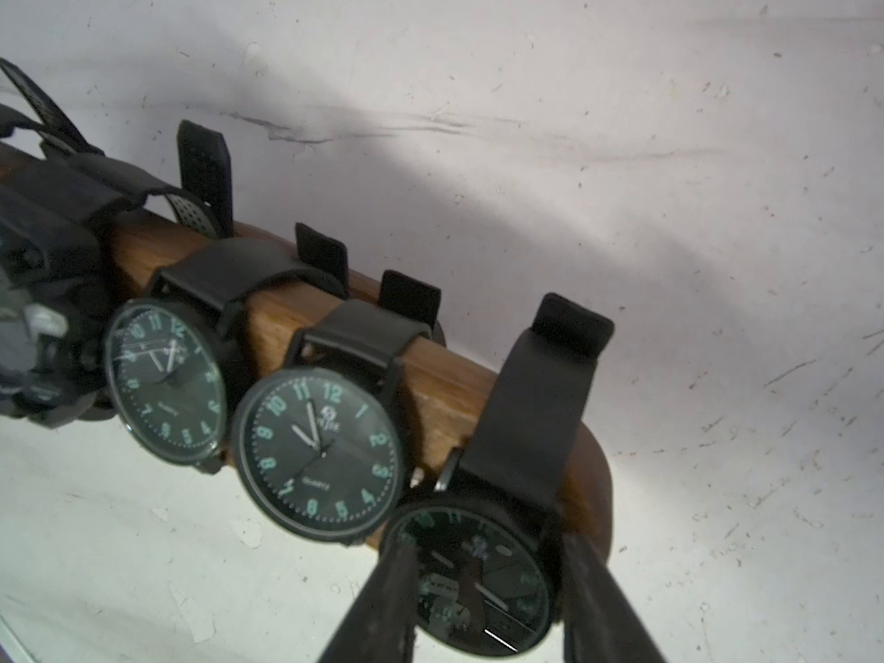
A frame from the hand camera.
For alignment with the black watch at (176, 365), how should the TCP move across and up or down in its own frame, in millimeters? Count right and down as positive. -68, -34
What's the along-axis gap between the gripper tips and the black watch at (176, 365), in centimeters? 2
